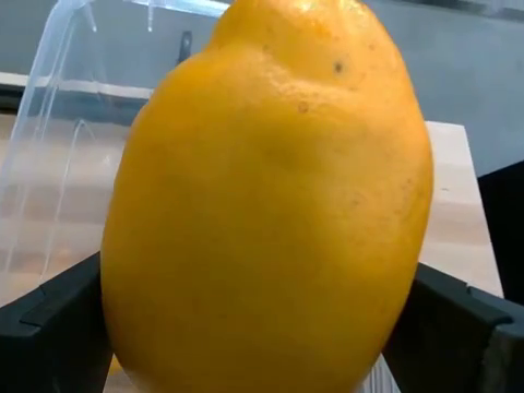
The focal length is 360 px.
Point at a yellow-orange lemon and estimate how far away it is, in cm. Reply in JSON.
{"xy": [270, 207], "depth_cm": 6.4}
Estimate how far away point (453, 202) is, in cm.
37.8
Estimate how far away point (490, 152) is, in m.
1.45
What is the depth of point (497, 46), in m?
1.67
